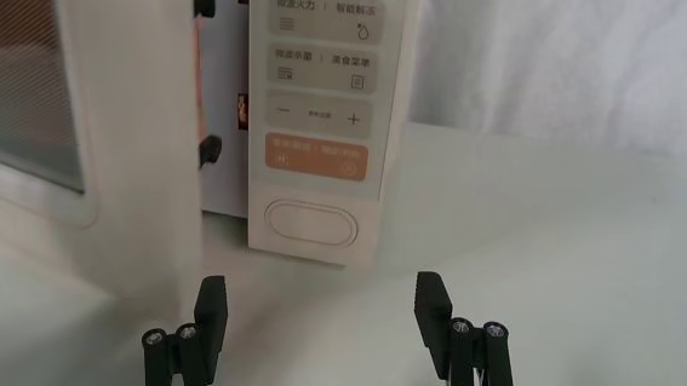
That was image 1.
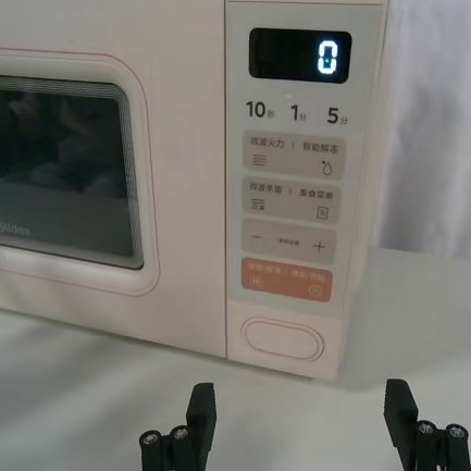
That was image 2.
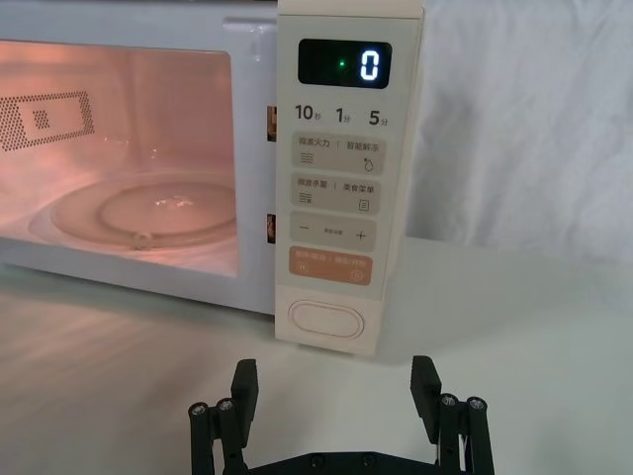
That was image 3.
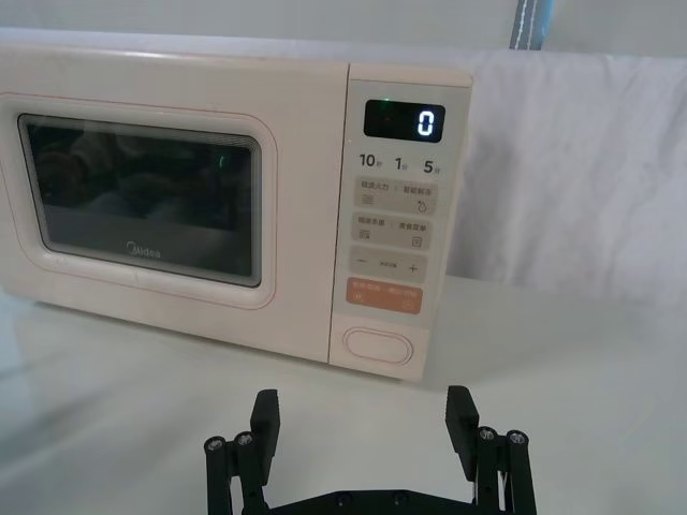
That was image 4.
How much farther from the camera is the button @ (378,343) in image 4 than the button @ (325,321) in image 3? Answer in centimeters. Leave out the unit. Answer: 5.2
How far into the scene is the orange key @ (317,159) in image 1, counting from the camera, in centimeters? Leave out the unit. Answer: 27.1
